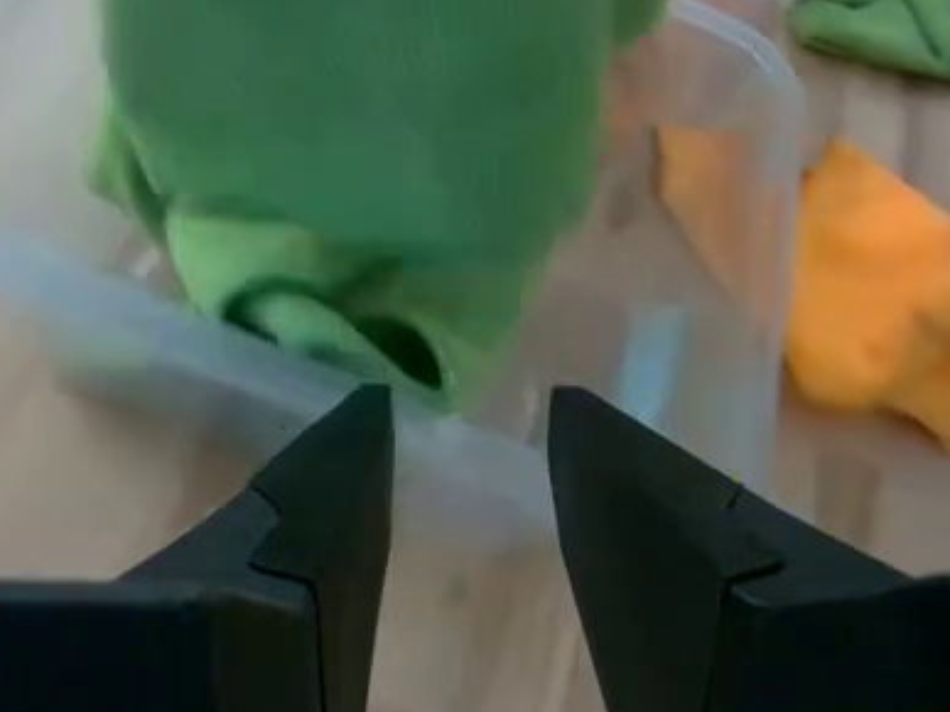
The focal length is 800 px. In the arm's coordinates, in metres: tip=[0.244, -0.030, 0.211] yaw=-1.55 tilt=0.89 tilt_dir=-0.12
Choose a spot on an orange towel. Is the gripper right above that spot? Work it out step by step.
Orange towel: pixel (924, 330)
Spot straight below the gripper: (339, 633)
Offset right in the picture ≈ 0.247 m
Offset up in the picture ≈ 0.122 m
Picture right, in the arm's axes = (cos(yaw), sin(yaw)) = (cos(-1.55), sin(-1.55)) = (0.021, -1.000)
Picture up, in the arm's axes = (-sin(yaw), cos(yaw)) = (1.000, 0.021)
Move = offset right × picture right + offset up × picture up = 0.247 × (0.021, -1.000) + 0.122 × (1.000, 0.021) = (0.127, -0.244) m
New position = tip + move = (0.244, -0.030) + (0.127, -0.244) = (0.371, -0.274) m
Distance to move = √(0.127² + (-0.244)²) = 0.275 m
Lined up (within 0.02 m)? 0.275 ≥ 0.02, so no
